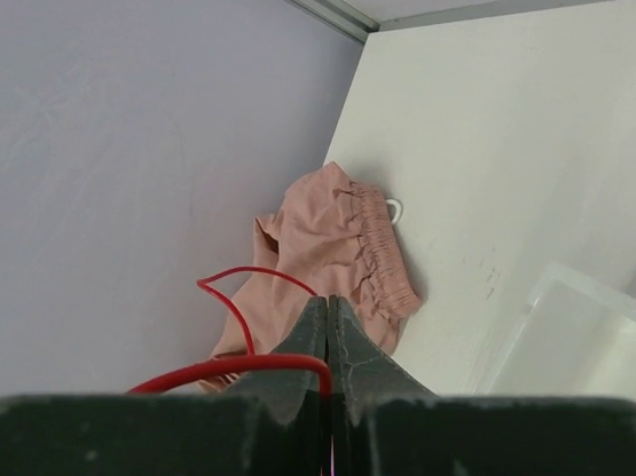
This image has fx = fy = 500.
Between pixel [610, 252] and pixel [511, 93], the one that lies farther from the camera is pixel [511, 93].
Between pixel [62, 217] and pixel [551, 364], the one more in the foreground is pixel [551, 364].
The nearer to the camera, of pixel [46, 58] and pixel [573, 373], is pixel [573, 373].
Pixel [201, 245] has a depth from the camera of 681 millimetres.
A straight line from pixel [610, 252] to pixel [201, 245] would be 498 millimetres long.
